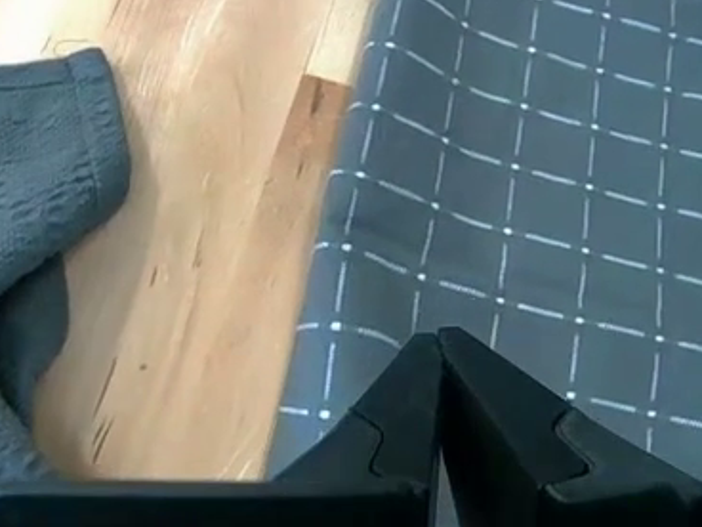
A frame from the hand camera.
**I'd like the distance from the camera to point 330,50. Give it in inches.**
Approx. 11.1 inches.

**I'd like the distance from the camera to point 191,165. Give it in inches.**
Approx. 10.3 inches.

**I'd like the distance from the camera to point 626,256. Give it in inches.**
Approx. 10.5 inches.

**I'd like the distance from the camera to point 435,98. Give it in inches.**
Approx. 11.0 inches.

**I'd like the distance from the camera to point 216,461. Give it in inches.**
Approx. 9.1 inches.

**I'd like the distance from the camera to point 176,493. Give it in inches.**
Approx. 1.4 inches.

